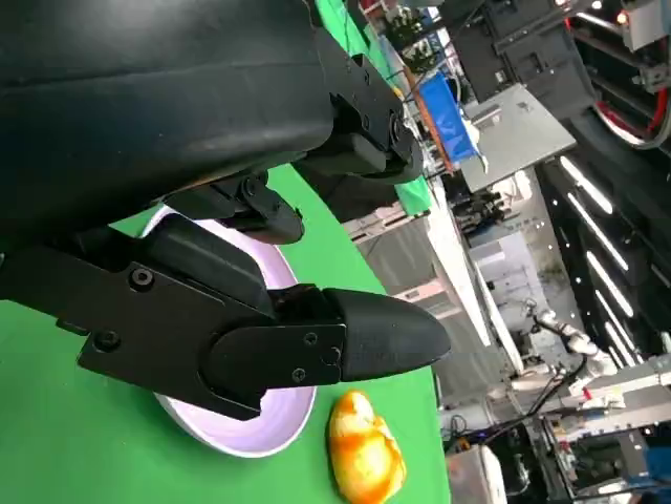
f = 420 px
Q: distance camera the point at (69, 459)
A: Its depth is about 19 centimetres.
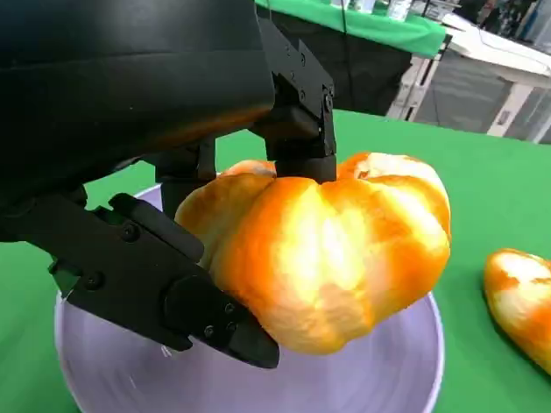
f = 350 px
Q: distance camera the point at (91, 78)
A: Its depth is about 6 centimetres.
